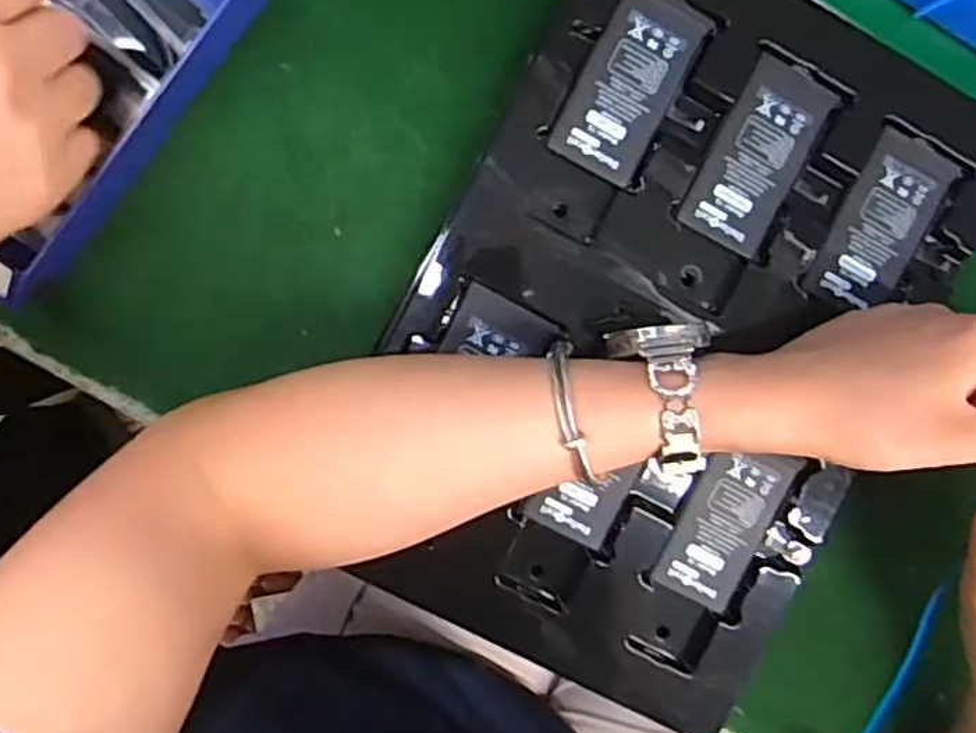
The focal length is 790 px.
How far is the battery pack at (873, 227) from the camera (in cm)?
37.5
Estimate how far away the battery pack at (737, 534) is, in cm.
38.4
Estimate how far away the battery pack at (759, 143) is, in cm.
36.9
